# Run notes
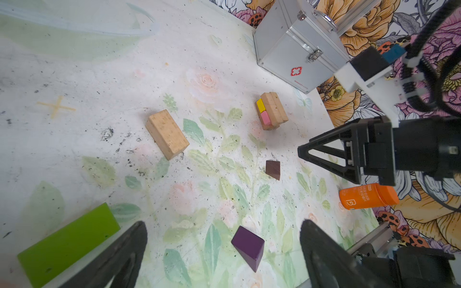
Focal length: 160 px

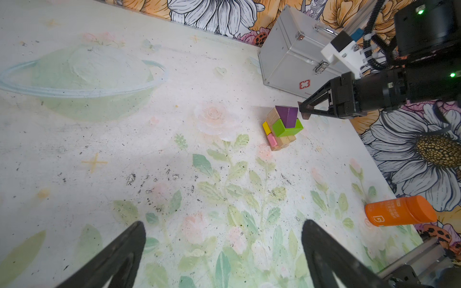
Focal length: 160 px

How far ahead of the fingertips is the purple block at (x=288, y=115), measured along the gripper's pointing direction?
26.5 cm
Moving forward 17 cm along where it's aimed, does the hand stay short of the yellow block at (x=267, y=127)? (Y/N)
Y
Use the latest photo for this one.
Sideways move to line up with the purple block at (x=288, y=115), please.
13.9 cm to the right
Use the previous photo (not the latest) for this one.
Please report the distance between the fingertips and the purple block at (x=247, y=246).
17.3 cm
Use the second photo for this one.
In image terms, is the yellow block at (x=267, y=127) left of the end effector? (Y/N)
N
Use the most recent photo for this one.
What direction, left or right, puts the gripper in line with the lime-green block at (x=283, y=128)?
right
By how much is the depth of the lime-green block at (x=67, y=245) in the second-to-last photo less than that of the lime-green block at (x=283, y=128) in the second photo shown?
21.0 cm
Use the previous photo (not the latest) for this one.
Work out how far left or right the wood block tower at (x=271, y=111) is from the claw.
11.0 cm to the right
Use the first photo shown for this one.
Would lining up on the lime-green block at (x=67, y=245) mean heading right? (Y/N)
N
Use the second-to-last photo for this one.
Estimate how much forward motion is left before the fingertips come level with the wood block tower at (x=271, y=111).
29.1 cm
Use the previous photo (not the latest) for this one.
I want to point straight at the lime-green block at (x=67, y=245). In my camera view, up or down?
down
